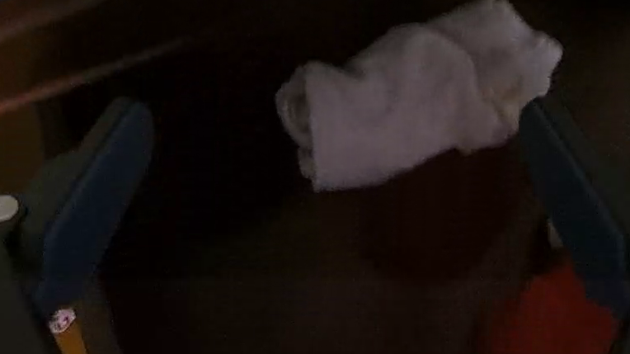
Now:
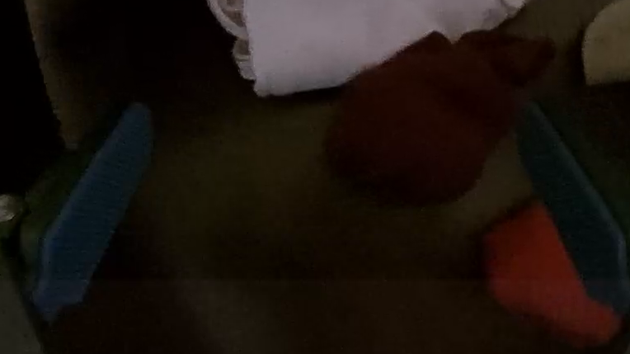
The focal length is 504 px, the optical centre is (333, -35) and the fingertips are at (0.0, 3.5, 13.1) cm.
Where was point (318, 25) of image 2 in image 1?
[365, 137]
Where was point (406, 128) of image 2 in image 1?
[428, 219]
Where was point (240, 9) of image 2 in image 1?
[305, 122]
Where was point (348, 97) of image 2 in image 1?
[384, 195]
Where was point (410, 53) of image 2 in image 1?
[433, 162]
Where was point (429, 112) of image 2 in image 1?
[446, 207]
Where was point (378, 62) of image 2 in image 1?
[409, 168]
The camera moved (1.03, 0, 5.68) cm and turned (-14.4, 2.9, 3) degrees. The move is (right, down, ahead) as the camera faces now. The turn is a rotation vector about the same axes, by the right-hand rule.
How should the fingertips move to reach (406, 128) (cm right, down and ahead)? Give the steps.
Same point in image 1: (428, 219)
Lens distortion: too large to triangulate
Depth by eye ≈ 16.9 cm
Right of the camera ≈ 2.6 cm
Down from the camera ≈ 5.7 cm
From the fingertips = (right, down, depth) − fingertips = (2.6, 5.7, 16.9) − (0.0, 3.5, 13.1) = (2.6, 2.2, 3.8) cm
Between the fingers? no
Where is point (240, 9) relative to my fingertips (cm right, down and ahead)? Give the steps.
Same point in image 1: (305, 122)
Lens distortion: small
Corrected for the turn = (305, 122) rotated by (14.4, -2.9, -3) degrees = (286, -7)
Disparity in x = 286 − 240 = 46 px
Pixels from centre = 286 − 333 = -47 px
Depth = (focal length × move right − pixels from centre × move ahead) ÷ disparity = (504 × 1.03 − (-47) × 5.68) ÷ 46 = (519.12 − (-266.96)) ÷ 46 = 786.08 ÷ 46 = 17.1 cm
Right of the camera = (x − centre x) × depth ÷ focal length = (240 − 333) × 17.1 ÷ 504 = -3.2 cm
Down from the camera = (y − centre y) × depth ÷ focal length = (9 − (-35)) × 17.1 ÷ 504 = 1.5 cm
From the fingertips = (right, down, depth) − fingertips = (-3.2, 1.5, 17.1) − (0.0, 3.5, 13.1) = (-3.2, -2.0, 4.0) cm
Between the fingers? no
